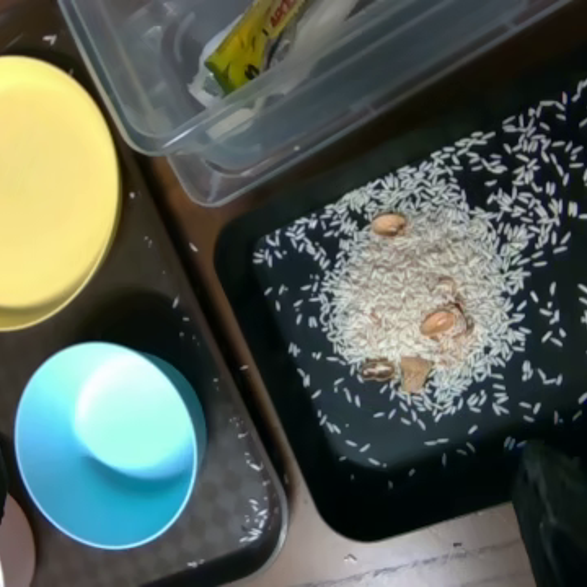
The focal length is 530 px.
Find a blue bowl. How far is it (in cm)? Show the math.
Location: (111, 429)
Edges: (79, 540), (133, 350)
Apparent span = √((133 − 79)² + (540 − 350)²) = 198 px
Actual span ≈ 11.9 cm
Distance from the camera = focal length × actual span ÷ apparent span = 530 × 11.9 ÷ 198 = 31.9 cm
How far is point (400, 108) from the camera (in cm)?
29.9
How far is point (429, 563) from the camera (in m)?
0.299
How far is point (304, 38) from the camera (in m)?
0.286
